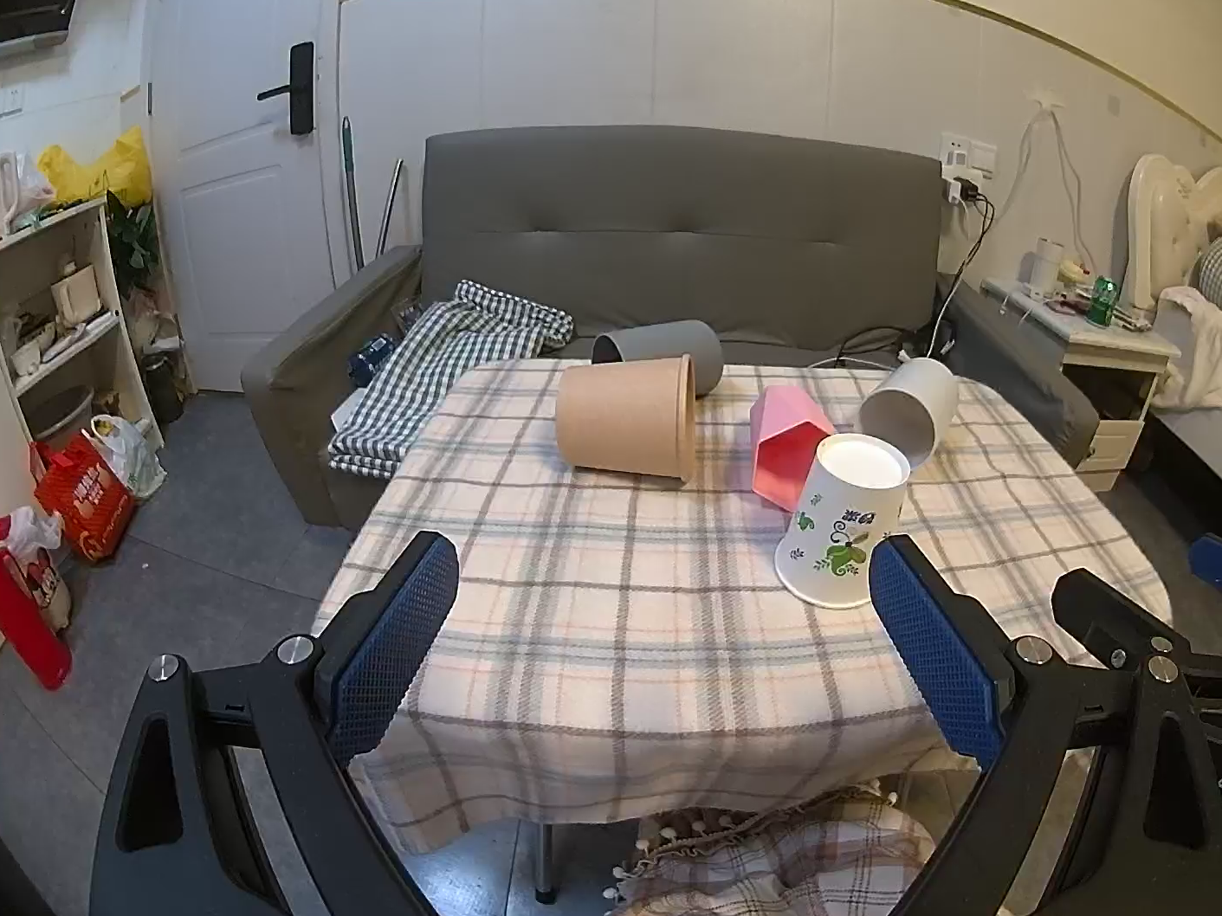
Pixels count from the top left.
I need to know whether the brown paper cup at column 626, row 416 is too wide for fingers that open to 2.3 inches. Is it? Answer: yes
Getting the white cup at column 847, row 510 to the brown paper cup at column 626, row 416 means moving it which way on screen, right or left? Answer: left
